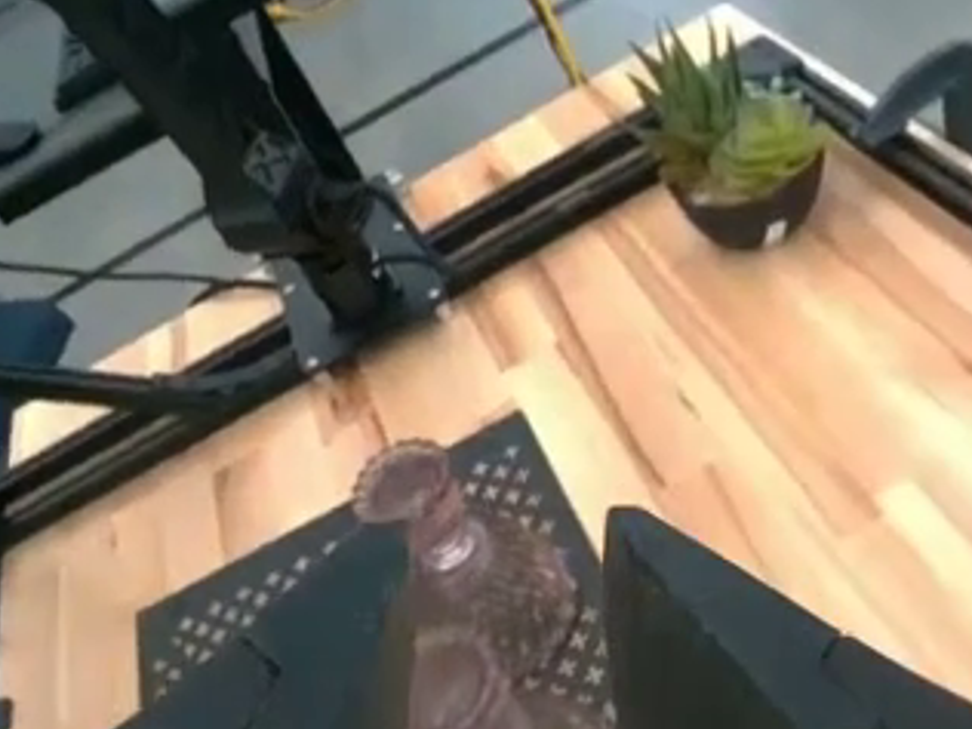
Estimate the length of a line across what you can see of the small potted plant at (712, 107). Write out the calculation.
Physical size ≈ 16.1 cm
Opposite edges: (662, 32), (793, 229)
Apparent size = √((793 − 662)² + (229 − 32)²) = 237 px
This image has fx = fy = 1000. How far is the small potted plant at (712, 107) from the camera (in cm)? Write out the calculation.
Depth = focal length × physical size ÷ apparent size = 1000 × 16.1 ÷ 237 = 67.9 cm
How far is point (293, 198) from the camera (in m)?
0.688
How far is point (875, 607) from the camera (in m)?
0.483
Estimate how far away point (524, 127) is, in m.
0.902
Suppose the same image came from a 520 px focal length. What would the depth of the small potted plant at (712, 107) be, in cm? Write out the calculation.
Depth = focal length × physical size ÷ apparent size = 520 × 16.1 ÷ 237 = 35.3 cm
